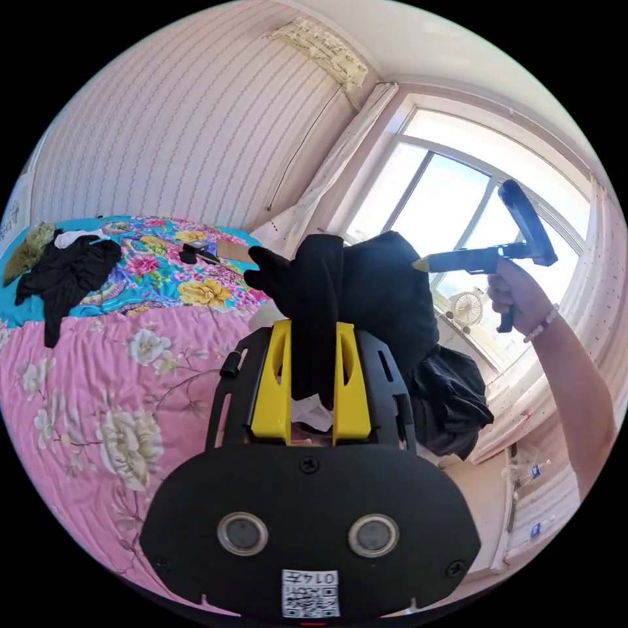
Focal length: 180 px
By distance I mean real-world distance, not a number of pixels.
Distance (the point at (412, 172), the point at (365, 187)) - 0.54 m.
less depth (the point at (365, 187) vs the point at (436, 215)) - The point at (436, 215).
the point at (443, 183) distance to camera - 1.23 m.
